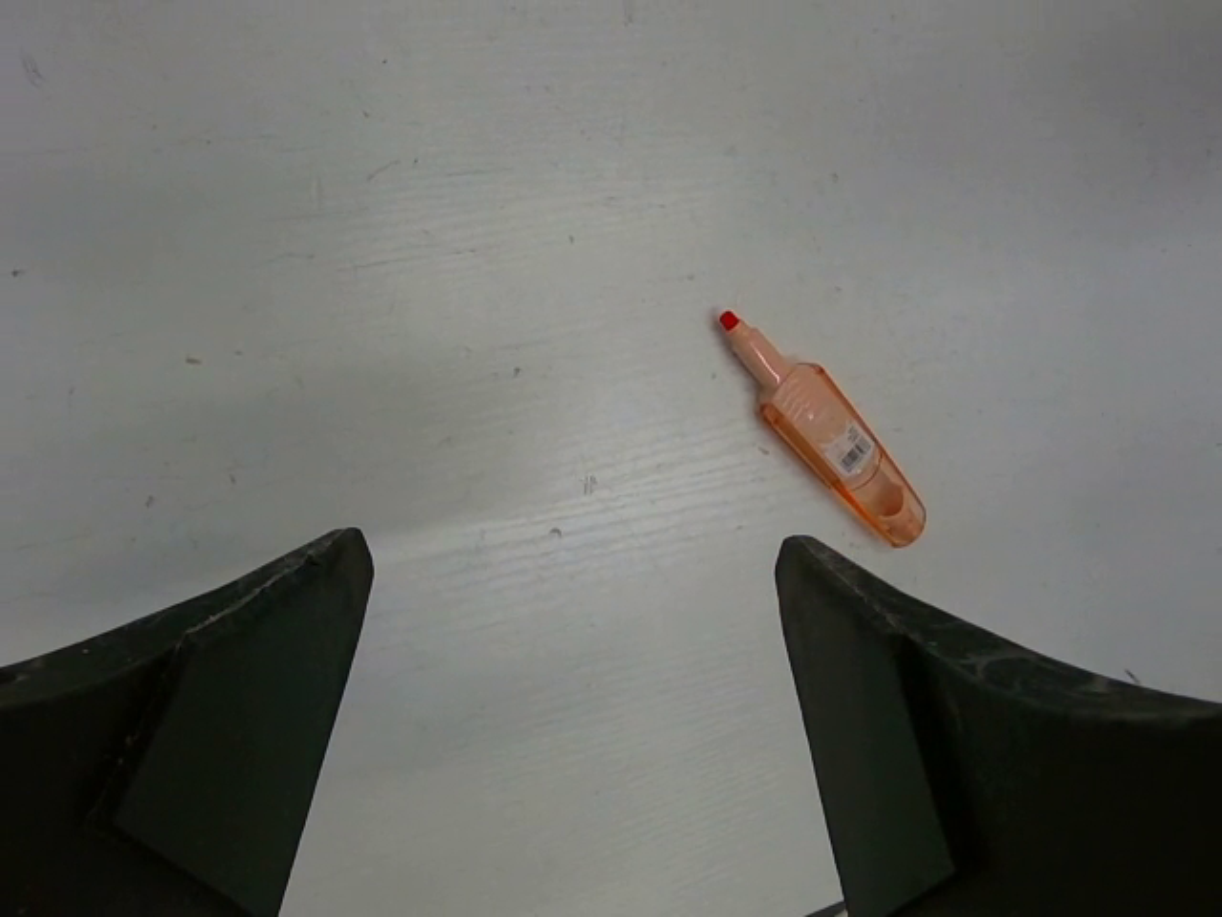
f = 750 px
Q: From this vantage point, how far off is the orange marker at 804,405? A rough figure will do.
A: 26 centimetres
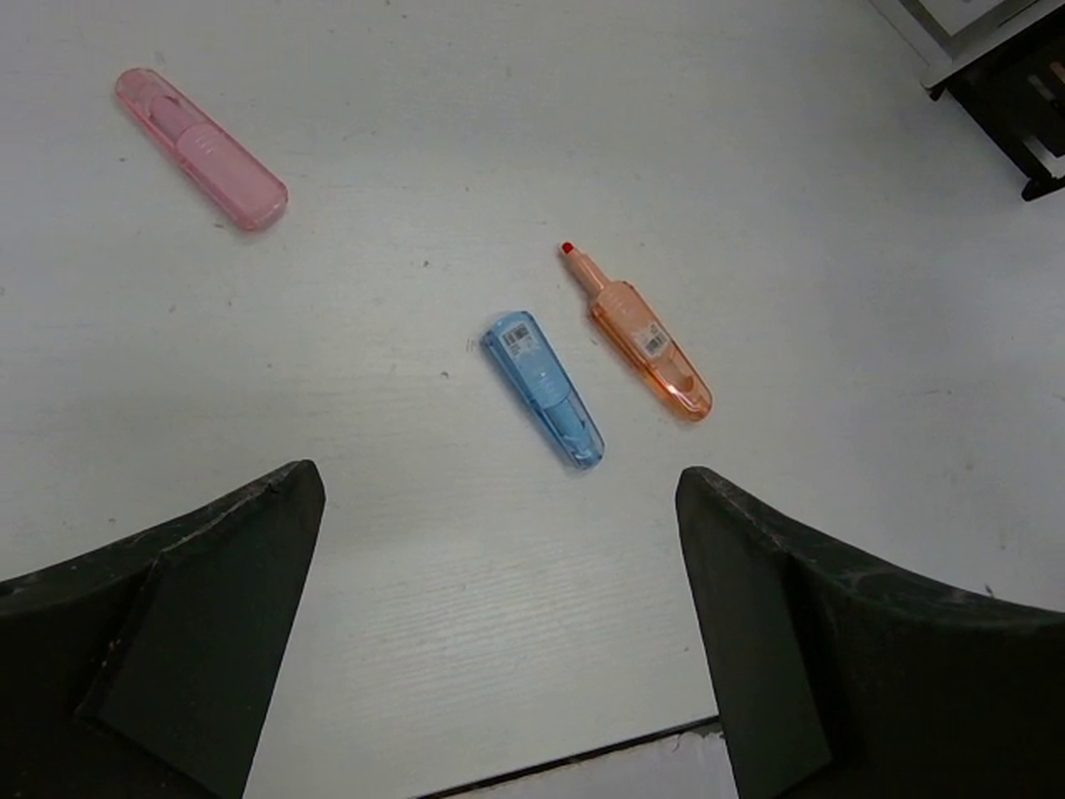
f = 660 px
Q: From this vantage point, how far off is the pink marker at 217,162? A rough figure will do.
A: 29 centimetres
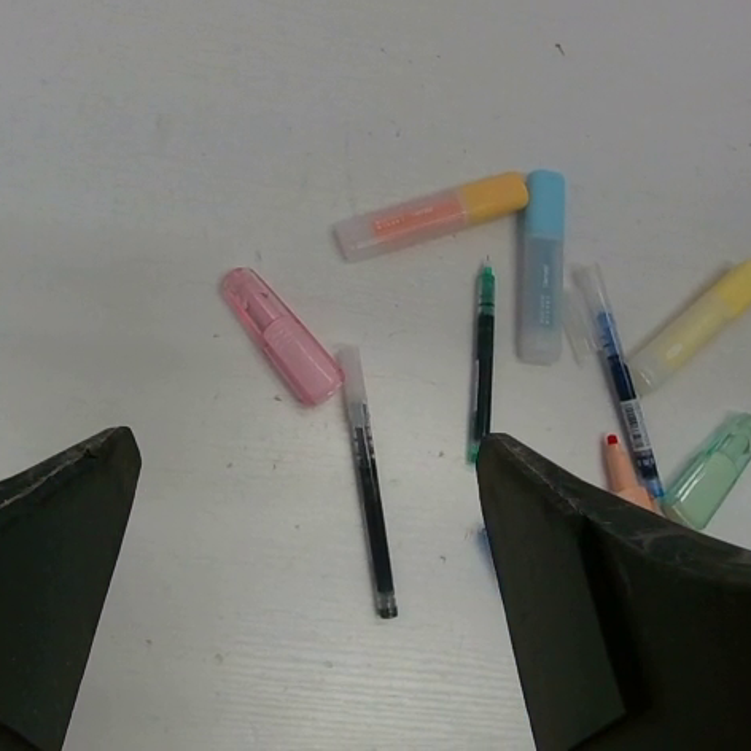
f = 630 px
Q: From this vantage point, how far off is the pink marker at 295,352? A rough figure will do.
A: 33 centimetres
